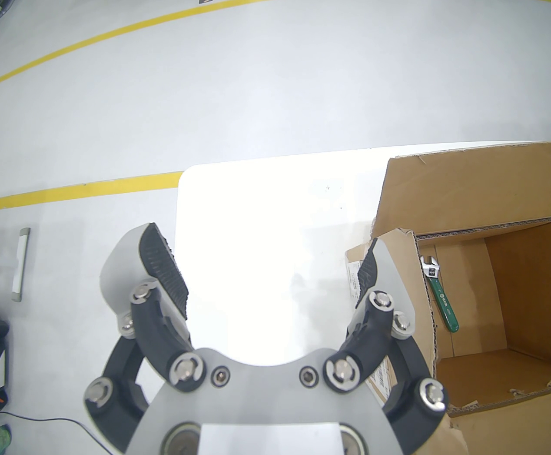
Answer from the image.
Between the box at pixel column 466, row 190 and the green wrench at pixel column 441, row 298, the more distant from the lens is the green wrench.
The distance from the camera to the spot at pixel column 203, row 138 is 127.5 centimeters.
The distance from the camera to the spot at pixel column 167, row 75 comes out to 140.3 centimeters.
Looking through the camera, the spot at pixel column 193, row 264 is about 46.8 centimeters away.
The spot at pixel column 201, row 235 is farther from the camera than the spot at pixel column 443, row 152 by 27.3 centimeters.
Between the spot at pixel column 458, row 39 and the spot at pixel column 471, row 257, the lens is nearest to the spot at pixel column 471, row 257.
